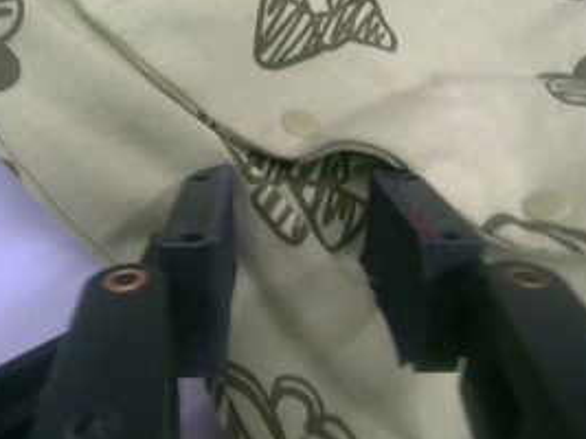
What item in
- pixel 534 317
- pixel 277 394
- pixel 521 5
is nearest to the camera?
pixel 534 317

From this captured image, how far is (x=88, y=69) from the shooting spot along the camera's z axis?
0.343ft

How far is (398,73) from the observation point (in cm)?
12.8

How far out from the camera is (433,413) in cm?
9.8

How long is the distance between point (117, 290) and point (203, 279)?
0.013 meters

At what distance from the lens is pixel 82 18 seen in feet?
0.363

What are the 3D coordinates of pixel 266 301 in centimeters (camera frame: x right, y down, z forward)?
(-0.6, 1.8, 10.1)

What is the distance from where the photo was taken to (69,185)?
9.8 cm

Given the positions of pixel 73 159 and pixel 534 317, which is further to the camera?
pixel 73 159

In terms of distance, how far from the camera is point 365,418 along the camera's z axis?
97mm

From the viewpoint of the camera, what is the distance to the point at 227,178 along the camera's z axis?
100 millimetres

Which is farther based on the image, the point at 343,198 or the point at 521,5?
the point at 521,5

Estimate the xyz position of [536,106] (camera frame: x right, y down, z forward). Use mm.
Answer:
(67, -31, 134)

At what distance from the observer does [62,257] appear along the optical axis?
0.101m

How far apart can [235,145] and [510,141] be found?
0.239 ft

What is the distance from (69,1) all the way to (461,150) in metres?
0.100

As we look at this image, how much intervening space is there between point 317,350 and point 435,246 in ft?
0.119

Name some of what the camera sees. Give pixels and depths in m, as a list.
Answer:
- snap placket (312, 156): 0.109 m
